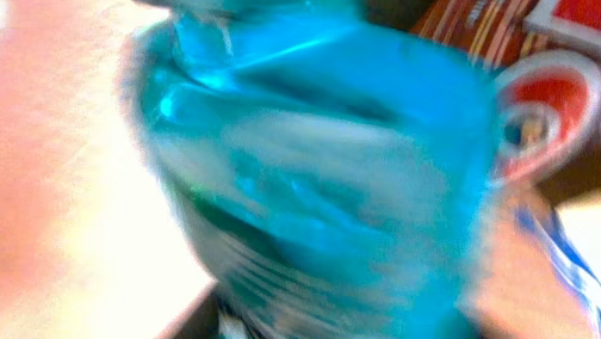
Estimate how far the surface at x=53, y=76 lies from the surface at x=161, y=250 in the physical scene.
approx. 6.4 cm
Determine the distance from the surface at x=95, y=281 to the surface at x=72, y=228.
approx. 2.8 cm
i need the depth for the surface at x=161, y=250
approx. 13.5 cm
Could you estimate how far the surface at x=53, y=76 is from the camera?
approx. 10.1 cm
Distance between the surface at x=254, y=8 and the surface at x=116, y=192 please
approx. 7.4 cm
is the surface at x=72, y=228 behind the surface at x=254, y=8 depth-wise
yes
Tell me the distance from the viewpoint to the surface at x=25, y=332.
approx. 18.3 cm
